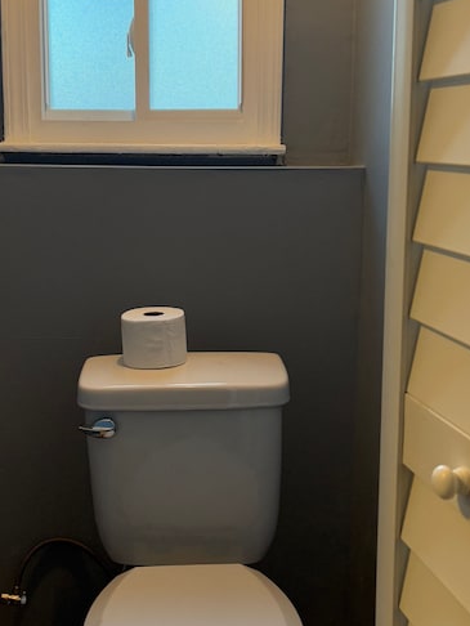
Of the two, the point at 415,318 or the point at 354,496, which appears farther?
the point at 354,496

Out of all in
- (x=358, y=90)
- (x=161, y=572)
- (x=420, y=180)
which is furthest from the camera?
(x=358, y=90)

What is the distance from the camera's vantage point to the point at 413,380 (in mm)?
845

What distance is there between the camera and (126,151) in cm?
175

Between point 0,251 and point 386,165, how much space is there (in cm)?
85

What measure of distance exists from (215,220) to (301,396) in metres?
0.45

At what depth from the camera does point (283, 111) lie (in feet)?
5.92

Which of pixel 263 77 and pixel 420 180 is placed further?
pixel 263 77

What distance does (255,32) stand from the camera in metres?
1.75

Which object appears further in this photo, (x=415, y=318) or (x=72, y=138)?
(x=72, y=138)

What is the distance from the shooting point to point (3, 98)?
1734 mm

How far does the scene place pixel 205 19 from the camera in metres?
1.77

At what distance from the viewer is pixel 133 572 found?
147cm

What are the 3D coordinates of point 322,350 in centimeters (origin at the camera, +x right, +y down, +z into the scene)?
(20, 8, 181)

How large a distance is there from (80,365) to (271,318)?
1.46ft

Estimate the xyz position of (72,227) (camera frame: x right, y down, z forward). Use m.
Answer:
(-0.36, -0.19, 1.71)

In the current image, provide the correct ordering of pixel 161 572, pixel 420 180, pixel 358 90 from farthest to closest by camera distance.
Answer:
pixel 358 90 → pixel 161 572 → pixel 420 180

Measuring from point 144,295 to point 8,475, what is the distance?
0.53 metres

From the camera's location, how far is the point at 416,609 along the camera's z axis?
857 millimetres

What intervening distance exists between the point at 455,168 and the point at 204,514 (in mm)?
1003

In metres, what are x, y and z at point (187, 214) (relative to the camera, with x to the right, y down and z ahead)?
(-0.11, -0.22, 1.73)

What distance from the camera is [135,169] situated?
1694mm

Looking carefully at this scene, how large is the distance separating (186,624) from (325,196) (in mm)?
915
